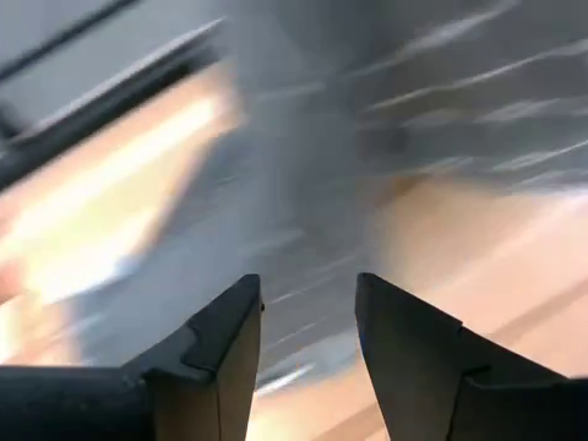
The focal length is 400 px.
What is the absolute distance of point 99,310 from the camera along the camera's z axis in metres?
0.288

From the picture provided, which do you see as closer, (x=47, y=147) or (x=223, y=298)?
(x=223, y=298)

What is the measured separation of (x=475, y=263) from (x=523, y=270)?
0.030m

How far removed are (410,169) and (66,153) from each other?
0.293m

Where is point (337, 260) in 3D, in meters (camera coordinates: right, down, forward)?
(0.031, 0.029, 0.289)

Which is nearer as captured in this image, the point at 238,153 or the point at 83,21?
the point at 238,153

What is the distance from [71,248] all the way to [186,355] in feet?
0.971

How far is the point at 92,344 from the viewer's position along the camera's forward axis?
28.0 centimetres

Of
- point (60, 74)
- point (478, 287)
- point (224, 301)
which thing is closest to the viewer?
point (224, 301)

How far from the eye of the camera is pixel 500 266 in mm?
281

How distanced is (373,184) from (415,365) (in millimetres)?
245

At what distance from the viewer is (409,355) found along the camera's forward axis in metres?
0.072

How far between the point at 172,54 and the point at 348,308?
26.6cm

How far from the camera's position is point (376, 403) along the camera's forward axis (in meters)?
0.257

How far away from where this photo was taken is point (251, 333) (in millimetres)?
85

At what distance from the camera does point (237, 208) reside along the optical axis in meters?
0.307

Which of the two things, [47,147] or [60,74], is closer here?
[47,147]

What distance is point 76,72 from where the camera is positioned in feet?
4.319

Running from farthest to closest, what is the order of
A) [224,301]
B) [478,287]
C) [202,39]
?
[202,39] → [478,287] → [224,301]

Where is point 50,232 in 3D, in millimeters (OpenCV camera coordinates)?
(-203, 10, 313)

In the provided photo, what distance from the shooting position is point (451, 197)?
30.1 centimetres

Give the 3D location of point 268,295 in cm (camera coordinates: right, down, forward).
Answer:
(-1.8, 5.4, 28.2)

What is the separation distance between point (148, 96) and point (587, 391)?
37.0 centimetres
